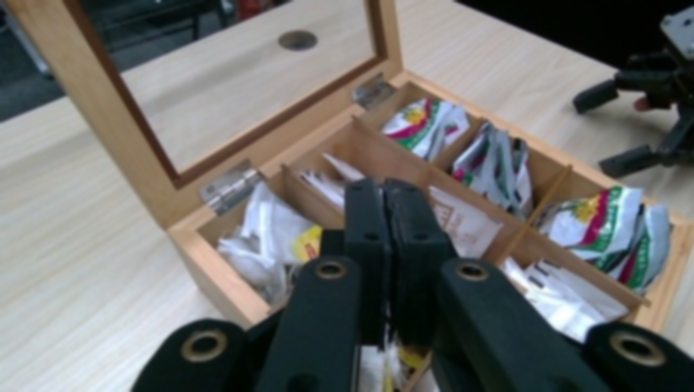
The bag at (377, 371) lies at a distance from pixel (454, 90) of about 33.5 cm.
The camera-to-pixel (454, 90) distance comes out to 43.3 cm.
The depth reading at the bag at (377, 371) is 19.2 cm.
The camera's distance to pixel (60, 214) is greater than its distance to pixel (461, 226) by 6.2 cm.
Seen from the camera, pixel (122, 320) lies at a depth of 26.1 cm.
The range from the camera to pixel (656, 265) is 21.4 cm.
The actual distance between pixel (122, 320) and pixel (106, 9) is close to 19.6 cm.
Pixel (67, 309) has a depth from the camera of 26.4 cm.
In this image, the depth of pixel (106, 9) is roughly 17.3 cm.
